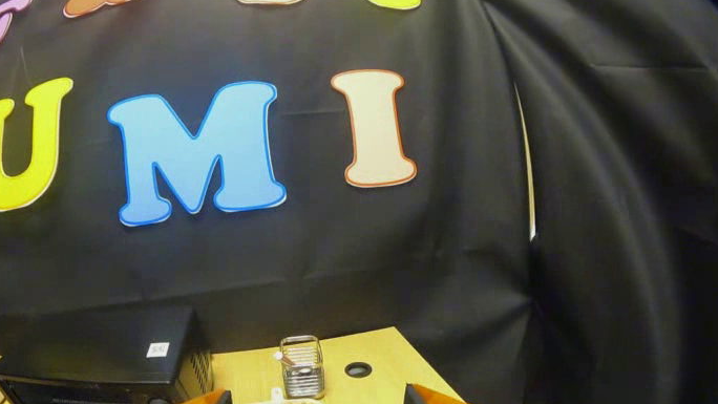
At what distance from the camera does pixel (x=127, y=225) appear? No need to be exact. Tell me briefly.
Around 0.55 m.
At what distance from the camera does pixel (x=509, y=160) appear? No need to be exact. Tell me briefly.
Around 0.83 m.
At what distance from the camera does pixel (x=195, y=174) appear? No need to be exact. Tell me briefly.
Around 0.59 m.
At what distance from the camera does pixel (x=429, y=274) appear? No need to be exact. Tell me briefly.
Around 0.81 m.
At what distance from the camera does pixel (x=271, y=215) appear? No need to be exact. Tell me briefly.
Around 0.66 m.
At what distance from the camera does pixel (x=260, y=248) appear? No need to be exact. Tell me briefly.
Around 0.65 m.
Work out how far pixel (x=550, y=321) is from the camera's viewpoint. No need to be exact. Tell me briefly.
Estimated at 0.79 m.
